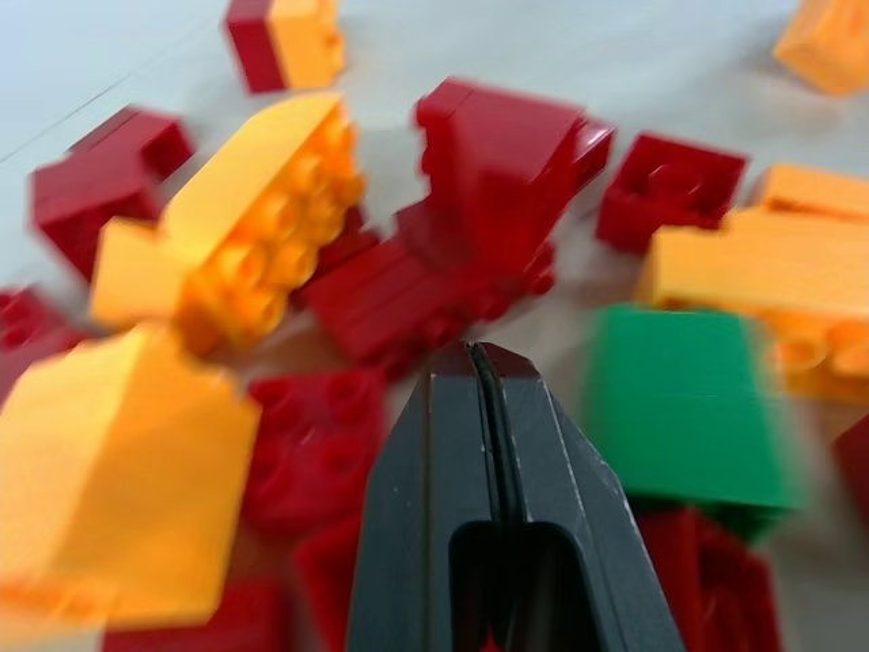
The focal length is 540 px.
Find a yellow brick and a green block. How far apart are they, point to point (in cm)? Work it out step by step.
Yellow brick: pixel (125, 455), depth ≈ 8.2 cm
Green block: pixel (680, 414), depth ≈ 8.9 cm
Offset across the image ≈ 8.9 cm
Depth offset = 8.9 - 8.2 = 0.7 cm
Distance = sqrt(offset across the image^2 + depth offset^2) = sqrt(8.9^2 + 0.7^2) = 8.9 cm
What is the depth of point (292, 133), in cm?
12.7
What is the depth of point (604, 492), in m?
0.062
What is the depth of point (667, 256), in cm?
11.4
